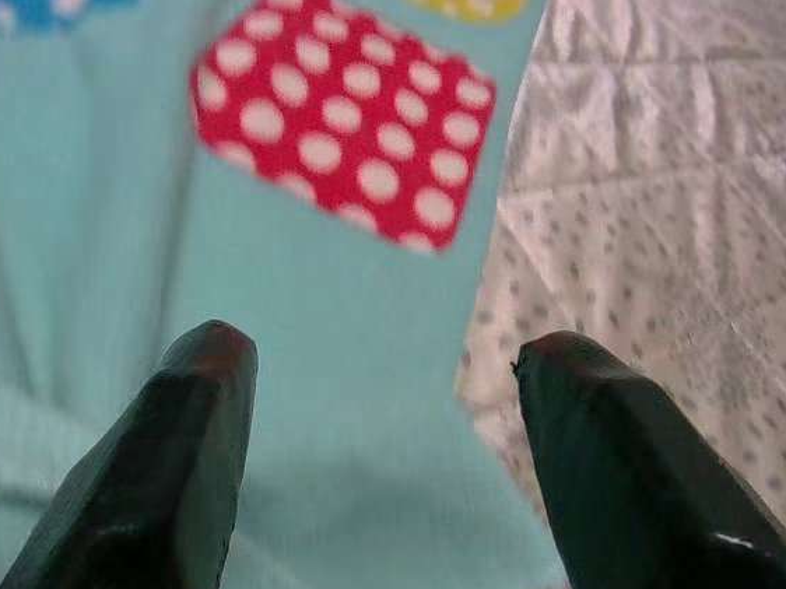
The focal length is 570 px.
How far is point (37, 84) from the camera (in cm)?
22.1
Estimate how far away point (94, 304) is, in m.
0.172
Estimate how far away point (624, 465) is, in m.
0.066
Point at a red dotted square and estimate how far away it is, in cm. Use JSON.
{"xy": [322, 98], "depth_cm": 27.6}
